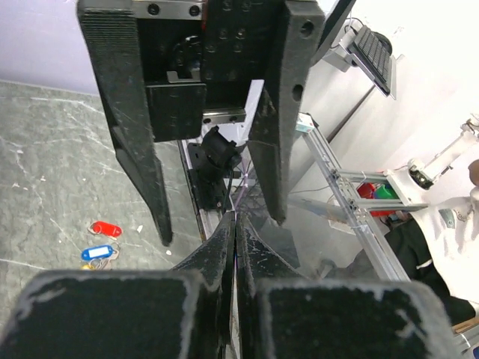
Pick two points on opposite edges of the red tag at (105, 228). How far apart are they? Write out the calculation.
Real size ≈ 5.3 cm
Endpoints: (90, 226), (121, 231)
Size in pixels = sqrt((121 - 90)^2 + (231 - 226)^2) = 31 px
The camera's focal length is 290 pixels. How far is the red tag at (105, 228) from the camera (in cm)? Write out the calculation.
Distance = focal length * real size / size in pixels = 290 * 5.3 / 31 = 49.6 cm
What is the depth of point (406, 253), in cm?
92.3
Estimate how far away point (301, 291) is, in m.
0.036
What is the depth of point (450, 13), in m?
1.126
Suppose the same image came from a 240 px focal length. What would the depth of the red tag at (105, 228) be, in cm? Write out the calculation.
Distance = focal length * real size / size in pixels = 240 * 5.3 / 31 = 41.0 cm
